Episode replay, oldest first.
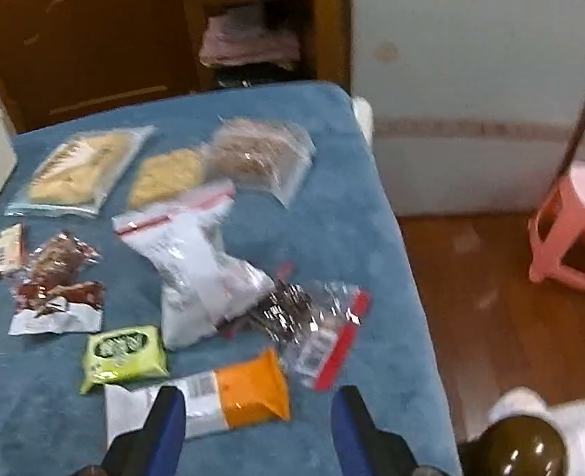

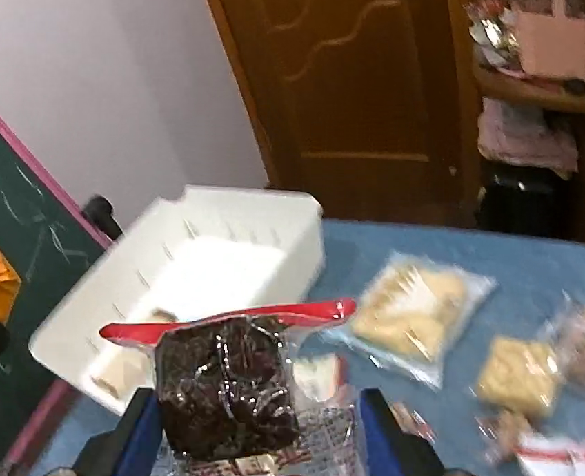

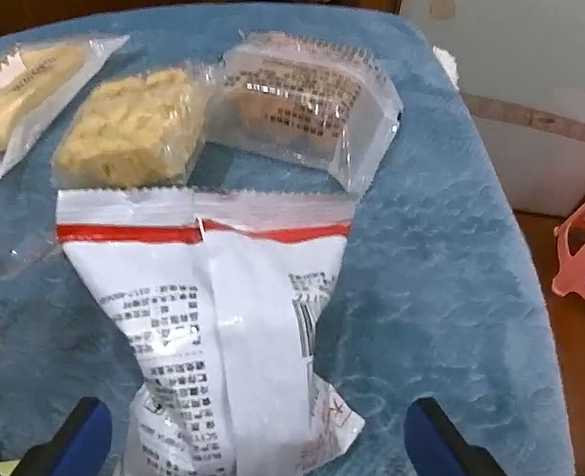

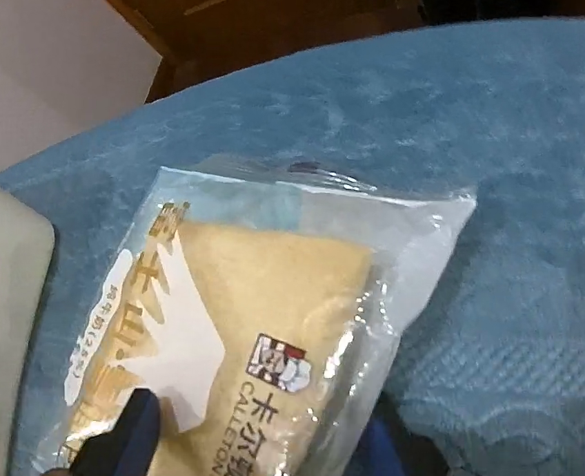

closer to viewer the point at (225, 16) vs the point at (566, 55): The point at (566, 55).
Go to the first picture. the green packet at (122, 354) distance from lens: 0.28 meters.
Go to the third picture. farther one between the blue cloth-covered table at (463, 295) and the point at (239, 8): The point at (239, 8).
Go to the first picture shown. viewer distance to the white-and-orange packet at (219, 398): 0.25 meters.
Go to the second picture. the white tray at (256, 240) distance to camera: 0.59 meters.
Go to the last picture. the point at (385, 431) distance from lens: 0.09 meters.
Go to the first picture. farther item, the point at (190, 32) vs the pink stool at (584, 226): The point at (190, 32).
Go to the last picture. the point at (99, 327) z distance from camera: 0.13 meters.
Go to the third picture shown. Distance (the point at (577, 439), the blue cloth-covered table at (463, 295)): 0.96 meters.
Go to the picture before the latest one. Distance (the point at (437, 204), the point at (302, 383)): 0.14 meters.
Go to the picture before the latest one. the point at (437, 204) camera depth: 0.21 meters.
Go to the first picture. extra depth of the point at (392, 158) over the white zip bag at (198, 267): 0.85 meters.
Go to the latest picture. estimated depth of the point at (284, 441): 0.09 meters.
